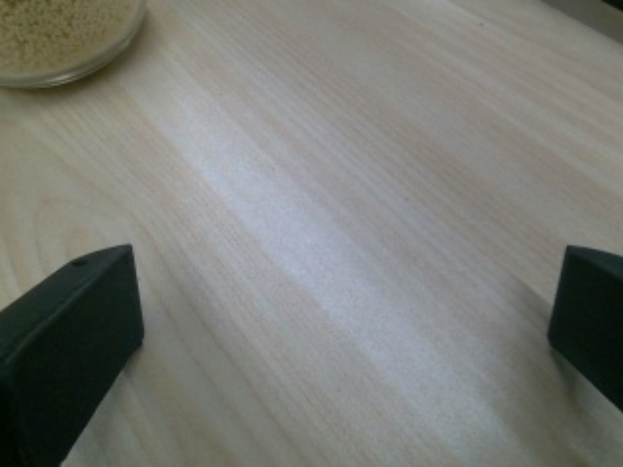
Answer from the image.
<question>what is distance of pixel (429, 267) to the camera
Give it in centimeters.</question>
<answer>I'd estimate 14.5 cm.</answer>
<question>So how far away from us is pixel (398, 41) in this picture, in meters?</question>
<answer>About 0.199 m from the camera.</answer>
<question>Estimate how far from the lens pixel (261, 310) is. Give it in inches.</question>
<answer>5.4 in from the camera.</answer>
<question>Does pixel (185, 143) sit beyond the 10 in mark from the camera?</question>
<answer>Nope</answer>
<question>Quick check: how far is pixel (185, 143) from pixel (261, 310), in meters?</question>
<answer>Around 0.077 m, point to point.</answer>
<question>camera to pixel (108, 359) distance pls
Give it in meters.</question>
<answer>The depth is 0.084 m.</answer>
